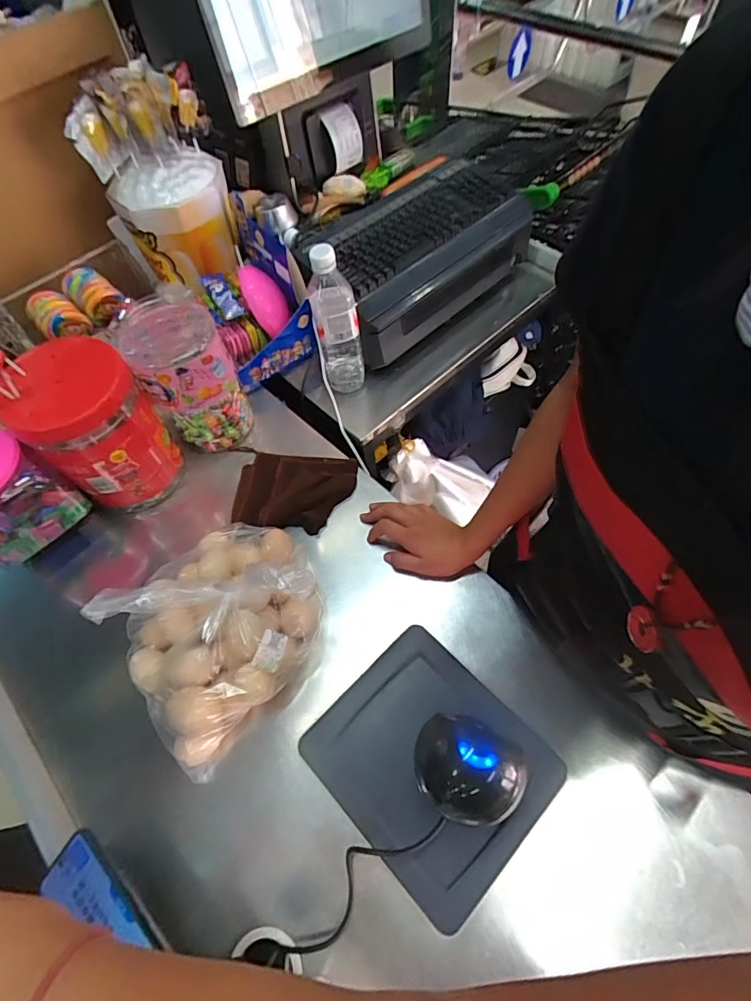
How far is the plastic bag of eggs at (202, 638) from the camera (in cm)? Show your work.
Opposite edges: (133, 686), (315, 572)
True size: about 25.0 cm
Size in the image = sqrt((315 - 133)^2 + (686 - 572)^2) = 215 px
Focal length: about 470 px
Distance from the camera = focal length * true size / size in the image = 470 * 25.0 / 215 = 54.7 cm
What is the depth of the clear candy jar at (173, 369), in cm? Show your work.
Opposite edges: (143, 300), (241, 446)
True size: about 25.5 cm
Size in the image = sqrt((241 - 143)^2 + (446 - 300)^2) = 176 px
Distance from the camera = focal length * true size / size in the image = 470 * 25.5 / 176 = 68.1 cm
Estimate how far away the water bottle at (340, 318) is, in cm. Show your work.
Opposite edges: (321, 243), (349, 394)
True size: about 23.0 cm
Size in the image = sqrt((349 - 321)^2 + (394 - 243)^2) = 154 px
Distance from the camera = focal length * true size / size in the image = 470 * 23.0 / 154 = 70.2 cm
